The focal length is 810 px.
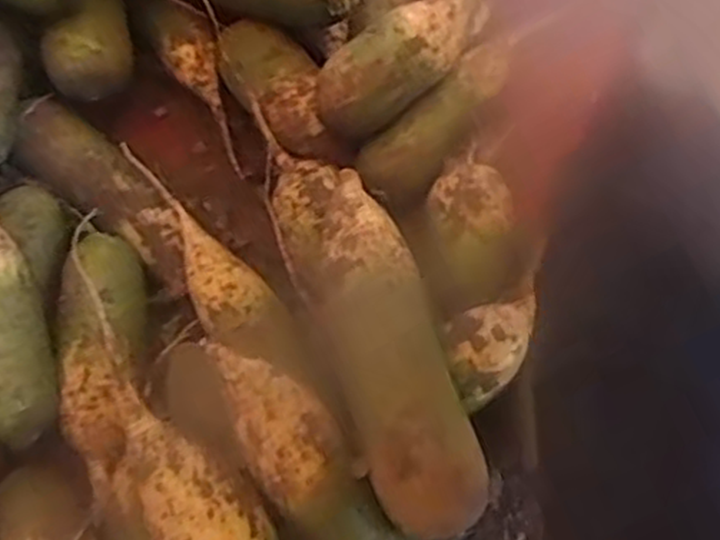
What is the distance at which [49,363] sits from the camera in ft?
1.868

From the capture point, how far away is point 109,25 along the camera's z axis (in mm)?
652

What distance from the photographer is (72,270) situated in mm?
597

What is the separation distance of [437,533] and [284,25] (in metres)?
0.443

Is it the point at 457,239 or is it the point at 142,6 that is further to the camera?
the point at 142,6

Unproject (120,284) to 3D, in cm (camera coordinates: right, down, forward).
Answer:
(-17.2, 1.0, 60.1)

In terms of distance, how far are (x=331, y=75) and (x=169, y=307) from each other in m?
0.223

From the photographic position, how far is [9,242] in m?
0.581

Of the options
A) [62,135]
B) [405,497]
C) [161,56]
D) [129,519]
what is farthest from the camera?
[161,56]

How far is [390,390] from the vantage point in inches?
20.00

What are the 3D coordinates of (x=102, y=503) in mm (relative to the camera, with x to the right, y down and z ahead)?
(-173, 156, 568)

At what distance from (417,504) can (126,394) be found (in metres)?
0.193

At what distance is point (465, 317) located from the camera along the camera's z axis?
0.584 meters

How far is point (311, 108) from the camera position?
2.149 feet

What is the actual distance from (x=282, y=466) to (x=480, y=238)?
219mm

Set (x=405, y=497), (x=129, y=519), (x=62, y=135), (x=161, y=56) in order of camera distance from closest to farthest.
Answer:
1. (x=405, y=497)
2. (x=129, y=519)
3. (x=62, y=135)
4. (x=161, y=56)

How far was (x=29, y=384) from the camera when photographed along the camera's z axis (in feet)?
1.817

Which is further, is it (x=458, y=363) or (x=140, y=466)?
(x=458, y=363)

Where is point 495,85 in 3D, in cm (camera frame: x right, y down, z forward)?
(11.5, -15.5, 66.9)

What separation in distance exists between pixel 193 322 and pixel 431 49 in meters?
0.280

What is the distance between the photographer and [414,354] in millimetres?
517

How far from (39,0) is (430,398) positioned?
0.416m

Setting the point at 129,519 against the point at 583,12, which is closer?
the point at 129,519
